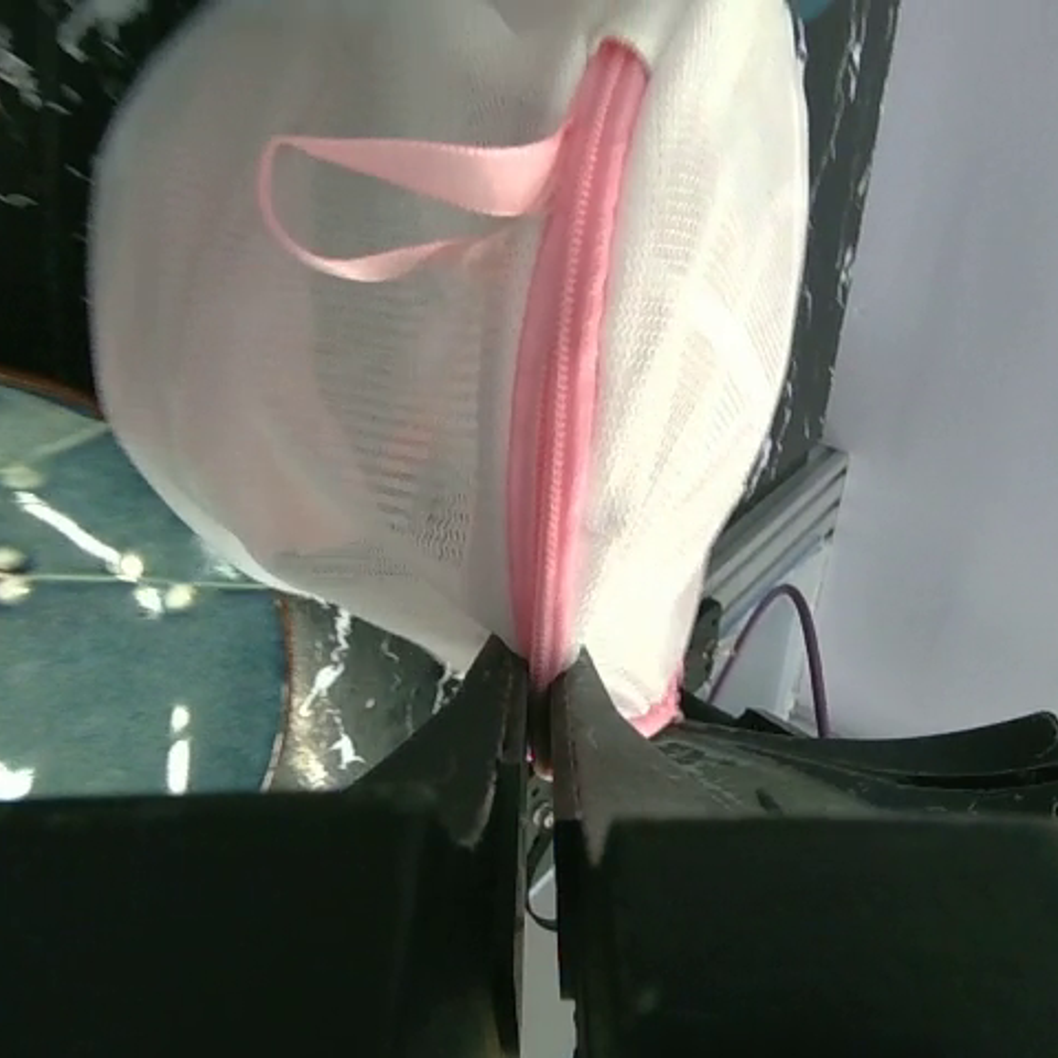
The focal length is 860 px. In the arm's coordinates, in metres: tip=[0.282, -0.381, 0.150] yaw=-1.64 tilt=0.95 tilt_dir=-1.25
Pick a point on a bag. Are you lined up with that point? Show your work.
Bag: at (444, 265)
Going straight down, the gripper lands at: (132, 438)
Offset right in the picture ≈ -0.001 m
Offset up in the picture ≈ 0.063 m
Picture right, in the arm's axes = (cos(yaw), sin(yaw)) = (cos(-1.64), sin(-1.64)) = (-0.069, -0.998)
Picture up, in the arm's axes = (-sin(yaw), cos(yaw)) = (0.998, -0.069)
Move = offset right · picture right + offset up · picture up = -0.001 · (-0.069, -0.998) + 0.063 · (0.998, -0.069) = (0.063, -0.003) m
Target = tip + move = (0.282, -0.381) + (0.063, -0.003) = (0.345, -0.384) m
Distance to move = √(0.063² + (-0.003)²) = 0.063 m
Lined up (within 0.02 m)? 0.063 ≥ 0.02, so no
